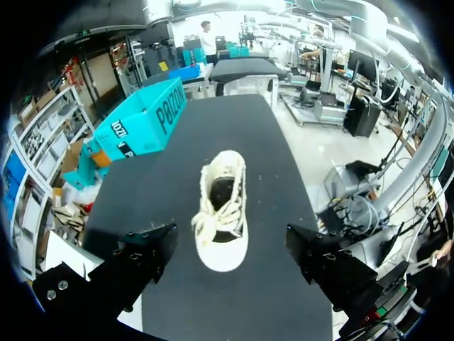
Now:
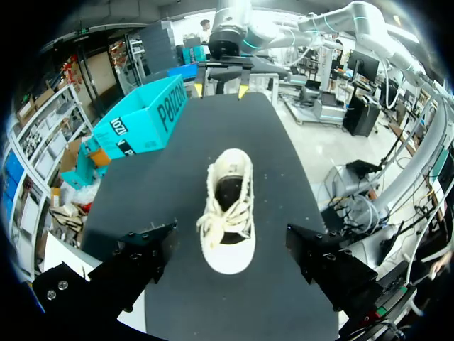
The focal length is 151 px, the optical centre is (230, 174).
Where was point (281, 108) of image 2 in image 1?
[281, 109]
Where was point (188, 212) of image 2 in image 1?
[185, 212]
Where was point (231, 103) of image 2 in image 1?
[230, 105]
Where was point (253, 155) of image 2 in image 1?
[248, 156]
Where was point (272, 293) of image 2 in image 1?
[264, 291]
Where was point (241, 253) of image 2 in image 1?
[234, 251]
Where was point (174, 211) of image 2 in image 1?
[172, 211]
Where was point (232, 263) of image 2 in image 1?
[225, 261]
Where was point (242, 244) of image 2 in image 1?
[235, 242]
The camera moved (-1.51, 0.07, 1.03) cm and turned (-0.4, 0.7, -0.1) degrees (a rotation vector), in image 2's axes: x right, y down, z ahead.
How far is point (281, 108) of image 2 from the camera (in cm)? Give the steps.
Same point in image 1: (281, 109)
Lens distortion: too large to triangulate
Depth by eye ~ 206.0 cm
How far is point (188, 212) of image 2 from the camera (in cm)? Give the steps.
Same point in image 1: (185, 212)
Lens distortion: small
Corrected for the turn = (185, 212) rotated by (0.4, -0.7, 0.1) degrees = (183, 211)
Parallax in x = 183 - 188 = -5 px, too small to triangulate
Depth by eye ~ 31.2 cm
